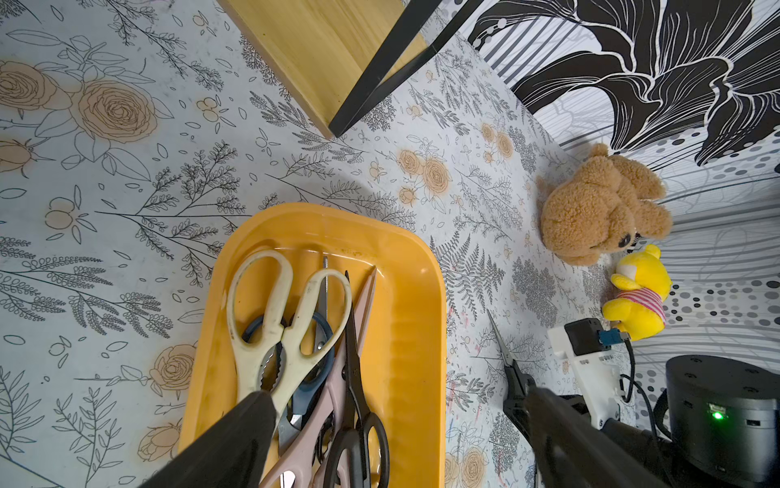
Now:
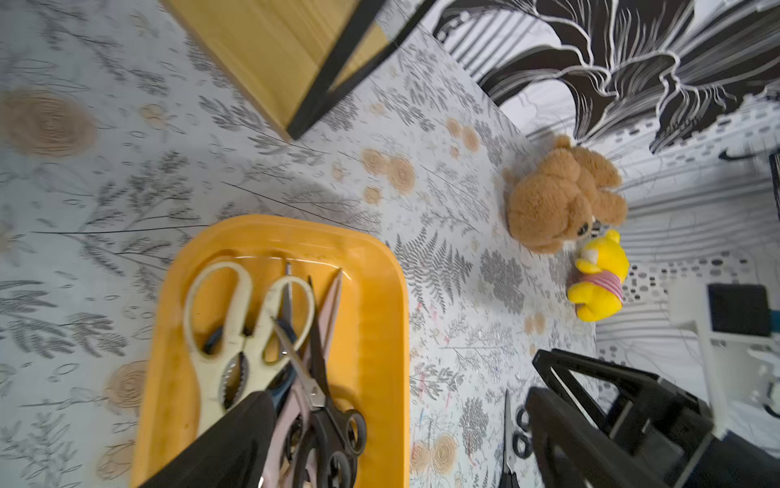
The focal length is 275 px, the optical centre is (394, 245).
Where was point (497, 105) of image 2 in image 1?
[531, 112]
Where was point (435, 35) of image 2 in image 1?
[471, 42]
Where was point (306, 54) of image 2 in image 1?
[350, 56]
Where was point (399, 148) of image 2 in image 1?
[434, 150]
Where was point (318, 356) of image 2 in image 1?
[353, 353]
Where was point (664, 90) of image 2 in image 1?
[714, 98]
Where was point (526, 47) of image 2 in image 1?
[564, 53]
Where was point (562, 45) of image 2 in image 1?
[603, 51]
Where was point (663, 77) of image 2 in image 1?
[714, 84]
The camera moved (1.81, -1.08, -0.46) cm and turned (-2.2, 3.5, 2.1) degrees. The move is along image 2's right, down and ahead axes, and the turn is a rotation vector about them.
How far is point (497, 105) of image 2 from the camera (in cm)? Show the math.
Same point in image 1: (531, 112)
Lens distortion: small, but non-square pixels can throw off triangulation
Depth ≈ 53.0 cm
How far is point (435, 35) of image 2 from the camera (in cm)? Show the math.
Same point in image 1: (471, 42)
Lens distortion: small, but non-square pixels can throw off triangulation
Depth ≈ 44.0 cm
